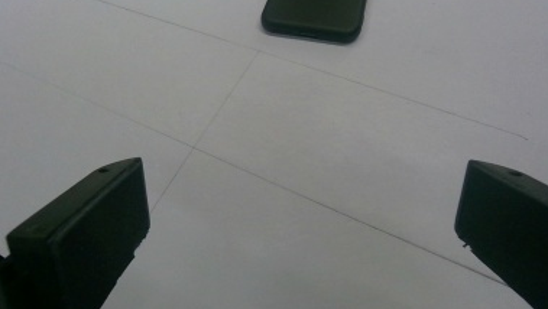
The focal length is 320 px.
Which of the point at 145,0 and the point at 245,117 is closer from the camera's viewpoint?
the point at 245,117

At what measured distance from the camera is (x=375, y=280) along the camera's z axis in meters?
0.167

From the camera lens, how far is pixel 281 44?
0.246m

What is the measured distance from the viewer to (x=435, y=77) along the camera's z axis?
22.2 cm

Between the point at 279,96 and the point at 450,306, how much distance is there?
0.160 metres

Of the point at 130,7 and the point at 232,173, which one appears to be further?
the point at 130,7

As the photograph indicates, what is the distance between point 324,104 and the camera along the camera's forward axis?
0.218 metres

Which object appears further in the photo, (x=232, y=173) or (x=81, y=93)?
(x=81, y=93)

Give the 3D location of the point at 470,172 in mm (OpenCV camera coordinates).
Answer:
(54, 5, 86)

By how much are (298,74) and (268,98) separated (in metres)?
0.031

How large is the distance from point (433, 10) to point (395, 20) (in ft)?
0.108

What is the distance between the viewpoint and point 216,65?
24.0 centimetres

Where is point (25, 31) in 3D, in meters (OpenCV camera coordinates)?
(-0.218, -0.108, 0.270)

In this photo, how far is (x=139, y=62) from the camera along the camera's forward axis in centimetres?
24.7

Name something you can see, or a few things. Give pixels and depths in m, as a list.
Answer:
- phone (315, 9): 0.248 m

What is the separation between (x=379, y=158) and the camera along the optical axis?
0.198m

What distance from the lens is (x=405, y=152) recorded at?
19.8 cm

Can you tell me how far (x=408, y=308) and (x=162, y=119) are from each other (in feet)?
0.624
